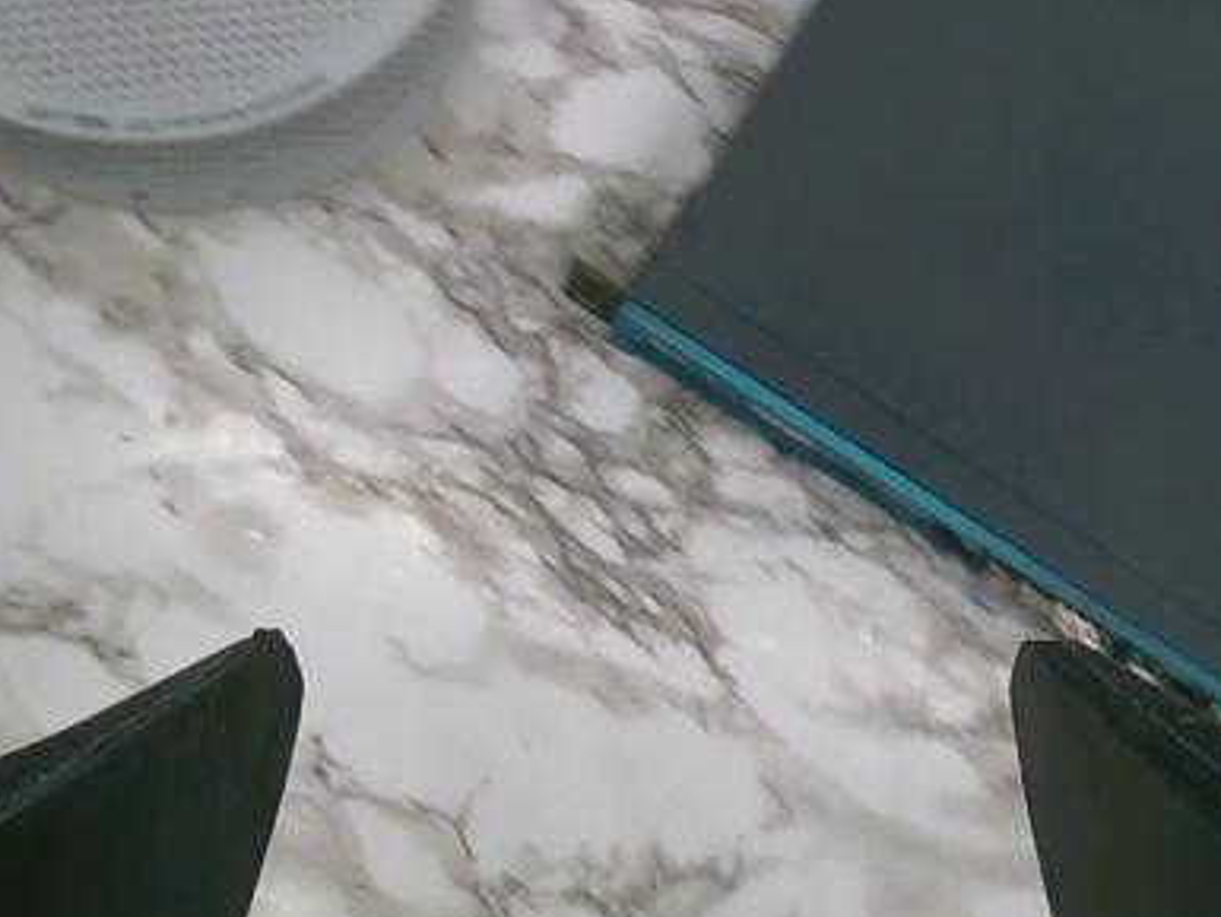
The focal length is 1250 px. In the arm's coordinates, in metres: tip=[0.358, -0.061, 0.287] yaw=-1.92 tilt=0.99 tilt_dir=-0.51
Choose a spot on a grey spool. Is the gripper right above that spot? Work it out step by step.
Grey spool: pixel (217, 36)
Where the gripper would land: (514, 659)
Offset right in the image ~ -0.089 m
Offset up in the image ~ 0.173 m
Image right, in the arm's axes = (cos(yaw), sin(yaw)) = (cos(-1.92), sin(-1.92)) = (-0.342, -0.940)
Image up, in the arm's axes = (-sin(yaw), cos(yaw)) = (0.940, -0.342)
Move = offset right * image right + offset up * image up = -0.089 * (-0.342, -0.940) + 0.173 * (0.940, -0.342) = (0.193, 0.024) m
Target = tip + move = (0.358, -0.061) + (0.193, 0.024) = (0.551, -0.037) m
Distance to move = sqrt(0.193**2 + 0.024**2) = 0.194 m
Lined up (within 0.02 m)? 0.194 >= 0.02, so no
